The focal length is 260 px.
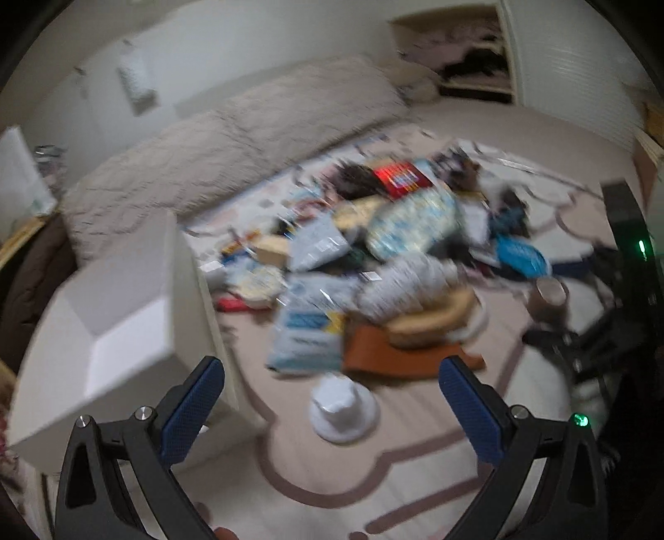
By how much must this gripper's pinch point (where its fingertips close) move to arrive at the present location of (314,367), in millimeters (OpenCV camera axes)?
(-12, 34, 76)

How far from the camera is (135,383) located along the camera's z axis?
0.098 meters

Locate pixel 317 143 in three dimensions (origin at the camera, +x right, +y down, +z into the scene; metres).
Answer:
(-0.038, -0.457, 0.735)

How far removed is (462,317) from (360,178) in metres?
0.266

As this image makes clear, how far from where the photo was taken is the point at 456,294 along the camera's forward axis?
209 millimetres

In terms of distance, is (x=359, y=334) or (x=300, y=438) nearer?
(x=300, y=438)

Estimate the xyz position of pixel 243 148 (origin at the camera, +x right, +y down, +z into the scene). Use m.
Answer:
(-0.270, -0.433, 0.695)

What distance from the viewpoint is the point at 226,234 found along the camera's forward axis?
462 millimetres

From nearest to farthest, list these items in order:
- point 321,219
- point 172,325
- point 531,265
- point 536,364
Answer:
point 172,325 → point 536,364 → point 531,265 → point 321,219

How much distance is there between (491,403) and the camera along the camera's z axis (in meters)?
0.066

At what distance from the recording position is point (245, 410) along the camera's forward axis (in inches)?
6.34

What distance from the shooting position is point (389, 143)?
580 mm

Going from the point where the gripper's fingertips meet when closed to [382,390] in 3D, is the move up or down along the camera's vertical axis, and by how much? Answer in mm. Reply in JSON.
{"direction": "down", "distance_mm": 47}

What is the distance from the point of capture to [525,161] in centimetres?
37.0

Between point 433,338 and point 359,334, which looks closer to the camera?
point 433,338

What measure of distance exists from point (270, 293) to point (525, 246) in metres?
0.287

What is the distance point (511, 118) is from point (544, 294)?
0.954 meters

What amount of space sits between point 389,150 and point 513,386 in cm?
58.4

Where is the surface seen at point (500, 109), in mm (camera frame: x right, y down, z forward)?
(772, -789, 742)

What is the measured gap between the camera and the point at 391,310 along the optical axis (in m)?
0.202

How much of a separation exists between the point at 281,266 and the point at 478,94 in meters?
1.511

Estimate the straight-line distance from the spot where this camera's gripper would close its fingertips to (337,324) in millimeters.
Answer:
75

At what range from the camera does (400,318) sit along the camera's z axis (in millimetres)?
202

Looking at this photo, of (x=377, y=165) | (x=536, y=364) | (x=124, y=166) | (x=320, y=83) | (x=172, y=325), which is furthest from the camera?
(x=320, y=83)

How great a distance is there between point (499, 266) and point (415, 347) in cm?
12.6

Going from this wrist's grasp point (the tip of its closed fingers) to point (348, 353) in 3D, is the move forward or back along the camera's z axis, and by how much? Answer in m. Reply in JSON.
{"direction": "forward", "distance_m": 0.070}

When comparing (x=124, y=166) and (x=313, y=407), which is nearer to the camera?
(x=313, y=407)
